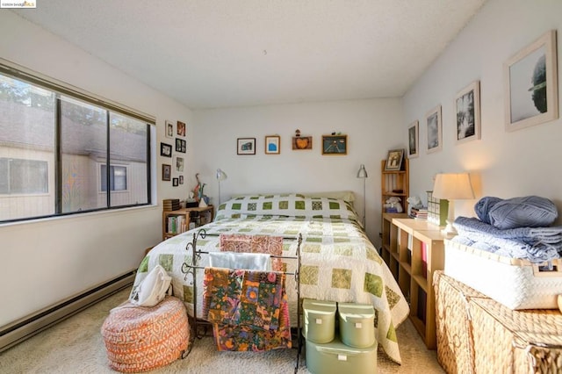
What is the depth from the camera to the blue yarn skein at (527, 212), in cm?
109.4
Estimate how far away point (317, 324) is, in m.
1.43
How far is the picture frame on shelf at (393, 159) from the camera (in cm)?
338.3
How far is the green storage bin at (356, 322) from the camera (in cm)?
138.9
